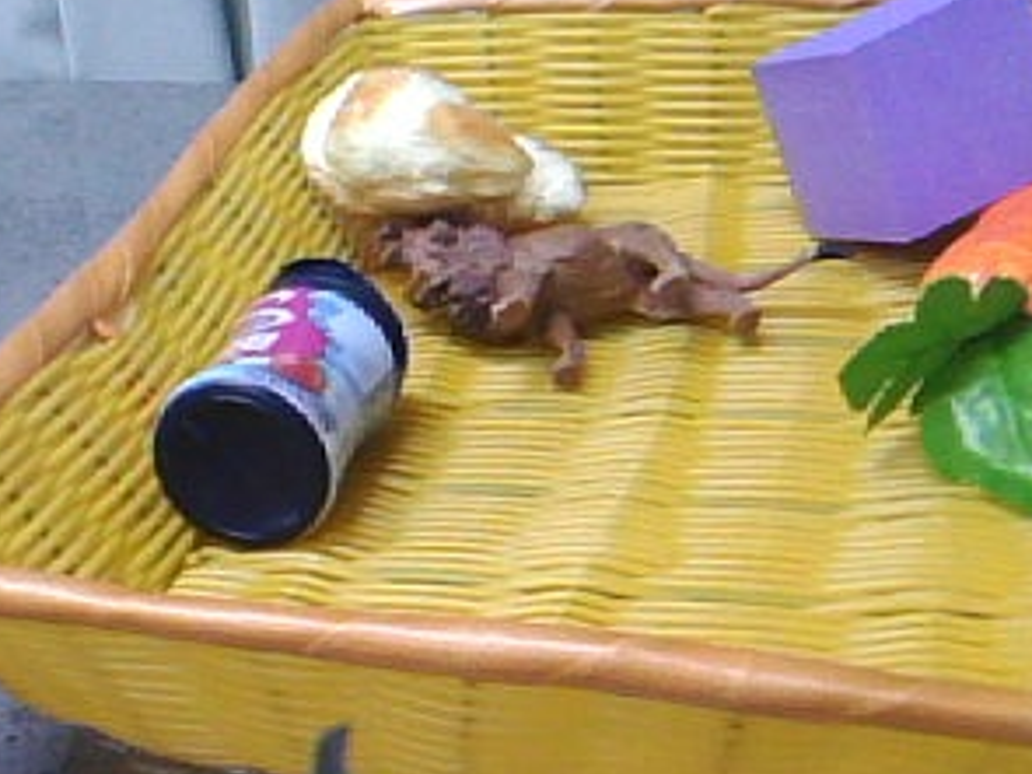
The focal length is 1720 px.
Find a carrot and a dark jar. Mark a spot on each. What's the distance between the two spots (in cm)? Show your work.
Carrot: at (1016, 313), depth ~ 44.2 cm
Dark jar: at (285, 404), depth ~ 41.5 cm
Difference across the image ~ 18.8 cm
Depth difference = 44.2 - 41.5 = 2.7 cm
Distance = sqrt(difference across the image**2 + depth difference**2) = sqrt(18.8**2 + 2.7**2) = 19.0 cm
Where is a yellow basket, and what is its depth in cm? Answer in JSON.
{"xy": [557, 677], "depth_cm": 28.9}
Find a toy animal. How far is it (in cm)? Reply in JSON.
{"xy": [578, 285], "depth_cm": 51.2}
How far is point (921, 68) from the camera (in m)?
0.50
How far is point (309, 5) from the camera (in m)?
0.79
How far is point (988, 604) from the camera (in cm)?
39.3
